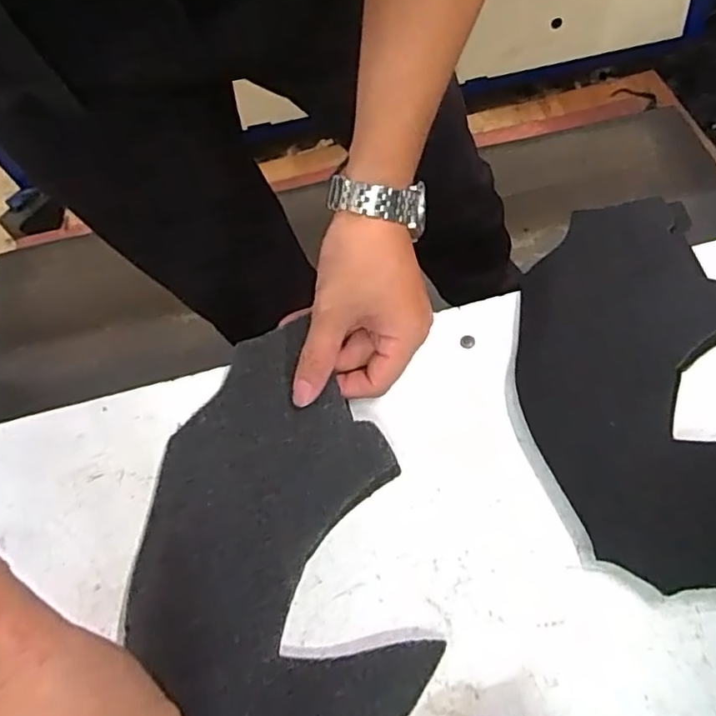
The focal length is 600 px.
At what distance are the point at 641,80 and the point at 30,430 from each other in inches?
60.75

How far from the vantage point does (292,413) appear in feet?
1.333

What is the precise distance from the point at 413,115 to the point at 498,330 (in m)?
0.159

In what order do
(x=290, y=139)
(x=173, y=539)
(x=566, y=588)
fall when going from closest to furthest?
(x=566, y=588), (x=173, y=539), (x=290, y=139)

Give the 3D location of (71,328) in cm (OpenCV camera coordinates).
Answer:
(-55.0, -7.2, 128.7)

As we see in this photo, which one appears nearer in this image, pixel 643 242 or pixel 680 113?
pixel 643 242

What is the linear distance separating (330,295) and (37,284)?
1150mm

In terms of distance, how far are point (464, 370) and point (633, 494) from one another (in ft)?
0.424

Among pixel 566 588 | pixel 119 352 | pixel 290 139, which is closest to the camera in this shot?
pixel 566 588

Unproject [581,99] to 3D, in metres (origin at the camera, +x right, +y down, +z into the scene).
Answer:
(0.579, -0.667, 1.411)

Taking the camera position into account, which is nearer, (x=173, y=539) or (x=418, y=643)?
(x=418, y=643)

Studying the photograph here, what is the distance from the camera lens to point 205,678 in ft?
1.153

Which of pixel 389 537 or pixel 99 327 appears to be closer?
pixel 389 537

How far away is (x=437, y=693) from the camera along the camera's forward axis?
333 mm

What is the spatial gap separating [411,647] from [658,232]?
31.8 centimetres

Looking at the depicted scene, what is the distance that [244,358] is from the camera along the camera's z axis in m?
0.430

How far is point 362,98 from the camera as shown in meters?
0.362

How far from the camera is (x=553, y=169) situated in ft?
4.127

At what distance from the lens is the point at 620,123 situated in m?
1.305

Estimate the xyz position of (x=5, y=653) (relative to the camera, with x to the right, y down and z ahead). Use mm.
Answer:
(-130, 108, 274)

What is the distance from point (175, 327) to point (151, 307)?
0.071 meters

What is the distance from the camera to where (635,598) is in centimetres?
32.8

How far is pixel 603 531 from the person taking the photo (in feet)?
1.111
